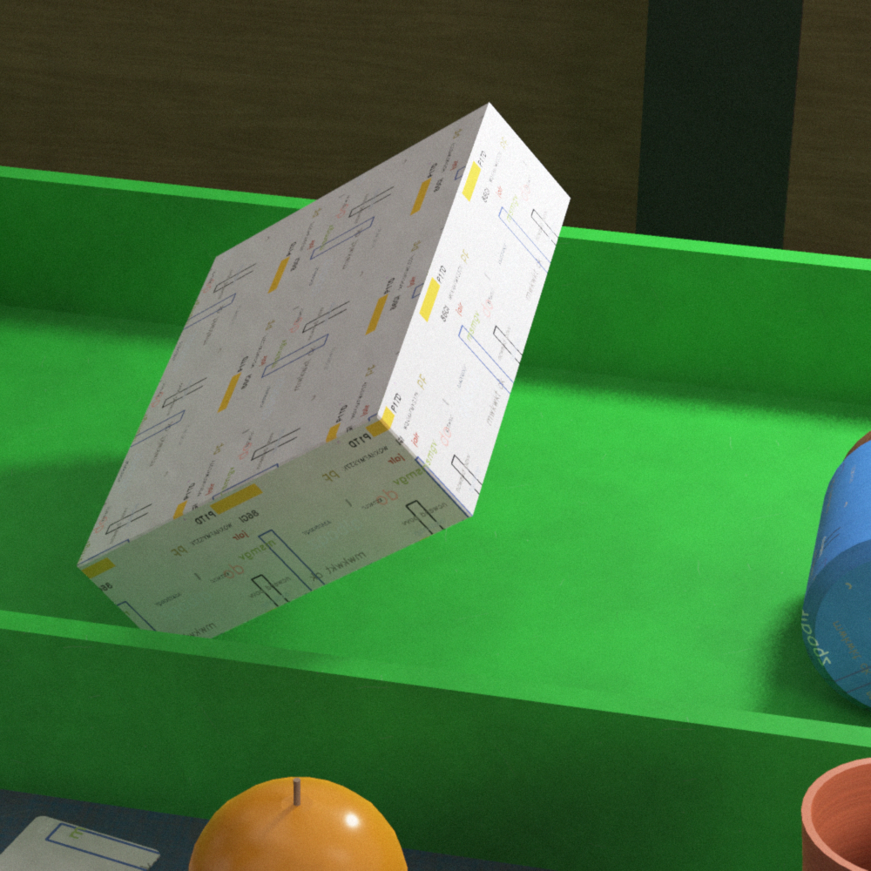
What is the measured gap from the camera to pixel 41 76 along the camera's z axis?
3.70 m

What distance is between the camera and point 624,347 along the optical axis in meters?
1.42

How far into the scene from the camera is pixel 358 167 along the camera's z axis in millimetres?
3693

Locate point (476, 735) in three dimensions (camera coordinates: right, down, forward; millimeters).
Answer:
(15, 110, 1071)

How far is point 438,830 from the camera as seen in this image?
1.09 m

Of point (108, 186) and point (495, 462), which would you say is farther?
point (108, 186)

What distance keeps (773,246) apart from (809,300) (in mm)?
1670

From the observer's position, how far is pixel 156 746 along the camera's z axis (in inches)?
43.50

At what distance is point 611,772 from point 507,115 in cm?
261.5

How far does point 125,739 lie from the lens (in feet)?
3.63

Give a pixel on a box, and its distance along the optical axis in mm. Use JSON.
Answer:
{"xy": [334, 386], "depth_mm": 1128}

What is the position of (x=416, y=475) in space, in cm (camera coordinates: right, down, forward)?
(-0.7, 1.5, 109.7)

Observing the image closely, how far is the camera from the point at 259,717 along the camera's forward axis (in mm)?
1088

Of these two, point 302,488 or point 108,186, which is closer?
point 302,488

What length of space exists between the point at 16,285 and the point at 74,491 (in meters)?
0.19

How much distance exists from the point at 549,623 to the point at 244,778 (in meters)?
0.19

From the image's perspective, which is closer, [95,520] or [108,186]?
[95,520]

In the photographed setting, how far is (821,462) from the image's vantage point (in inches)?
53.50
